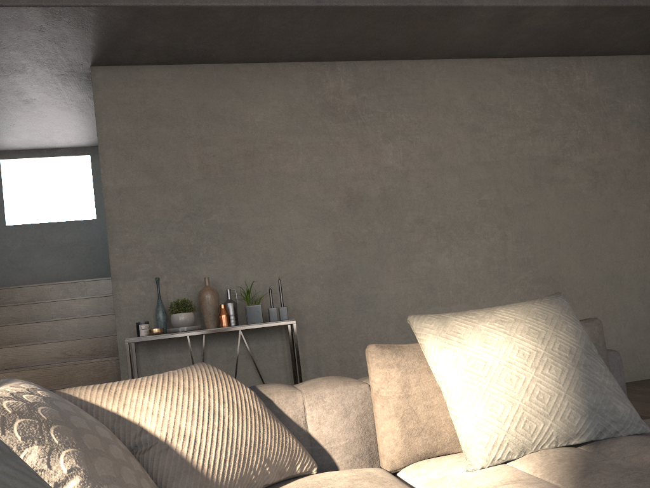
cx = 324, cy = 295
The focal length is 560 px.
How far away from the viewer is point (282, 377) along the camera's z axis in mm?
4058

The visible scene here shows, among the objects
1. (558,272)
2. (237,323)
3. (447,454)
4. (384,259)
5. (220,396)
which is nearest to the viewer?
(220,396)

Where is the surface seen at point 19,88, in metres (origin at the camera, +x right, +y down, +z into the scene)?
(-2.26, -1.53, 4.14)

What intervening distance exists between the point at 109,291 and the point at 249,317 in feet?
6.49

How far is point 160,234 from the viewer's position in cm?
396

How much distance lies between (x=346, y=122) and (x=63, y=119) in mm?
2449

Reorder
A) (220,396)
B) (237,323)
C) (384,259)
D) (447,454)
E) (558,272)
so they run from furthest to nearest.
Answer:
(558,272) > (384,259) > (237,323) > (447,454) > (220,396)

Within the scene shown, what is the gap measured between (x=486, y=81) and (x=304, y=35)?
161 cm

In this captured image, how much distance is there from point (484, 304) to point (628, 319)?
1298 mm

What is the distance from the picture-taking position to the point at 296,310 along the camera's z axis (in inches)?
162

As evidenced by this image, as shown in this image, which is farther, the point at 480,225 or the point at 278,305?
the point at 480,225

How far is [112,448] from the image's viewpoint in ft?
3.35

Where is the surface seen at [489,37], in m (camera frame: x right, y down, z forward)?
(1.24, -1.94, 4.22)

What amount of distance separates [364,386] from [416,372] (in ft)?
0.55

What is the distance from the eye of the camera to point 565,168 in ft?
15.2

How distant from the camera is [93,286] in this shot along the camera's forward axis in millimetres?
5148

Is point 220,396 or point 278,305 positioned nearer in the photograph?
point 220,396

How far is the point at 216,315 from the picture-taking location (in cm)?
383

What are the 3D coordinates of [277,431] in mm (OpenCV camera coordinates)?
(-123, 353, 1460)

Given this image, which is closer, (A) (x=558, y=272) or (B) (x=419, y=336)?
(B) (x=419, y=336)

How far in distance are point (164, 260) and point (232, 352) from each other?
81 centimetres

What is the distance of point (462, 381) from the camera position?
1509 mm

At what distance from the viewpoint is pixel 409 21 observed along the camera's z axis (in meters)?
3.84
